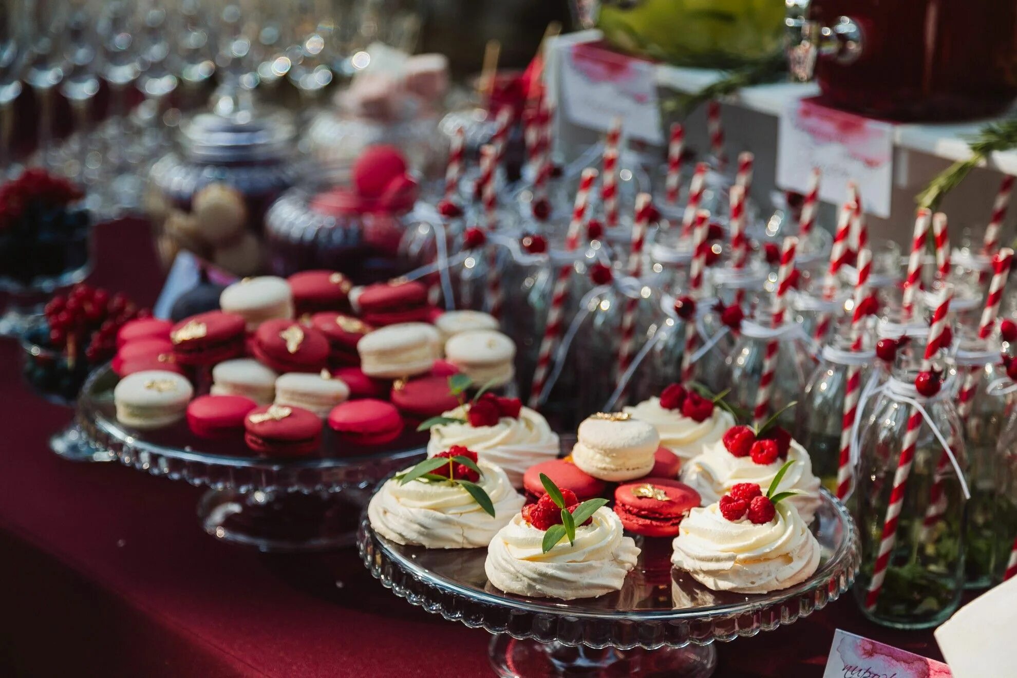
Q1. Between the pavlova meringue dessert at (445,503) and the red and white striped paper straw at (905,458), how far is it, in millimeters?
A1. 249 mm

Q2. Depth difference? the surface at (412,353) vs. the red macaron at (654,505). Report lengths in millimeters.
A2. 175 mm

Q3. If I'm looking through this camera, how far away is the whipped cream swirl at (563,560), in millimeters?
A3. 913 mm

Q4. Quick one: depth of the eucalyptus sprig at (434,478), in millimeters?
A4. 975 mm

